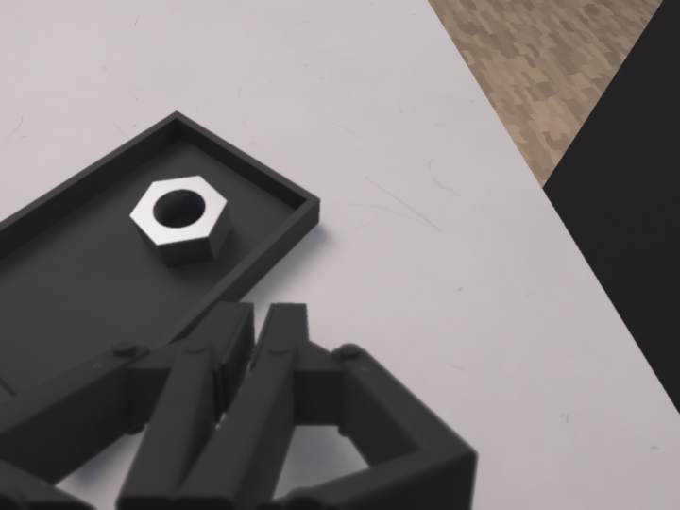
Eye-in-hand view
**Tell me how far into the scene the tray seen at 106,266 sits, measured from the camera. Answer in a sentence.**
The z-distance from the camera to the tray seen at 106,266 is 14.5 cm.

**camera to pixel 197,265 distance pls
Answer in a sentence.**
The photo places pixel 197,265 at a depth of 14.7 cm.

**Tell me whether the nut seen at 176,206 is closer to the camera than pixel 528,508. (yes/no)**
No

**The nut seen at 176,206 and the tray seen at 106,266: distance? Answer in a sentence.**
As the crow flies, the nut seen at 176,206 to the tray seen at 106,266 is 2.9 cm.

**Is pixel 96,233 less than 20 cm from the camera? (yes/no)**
Yes

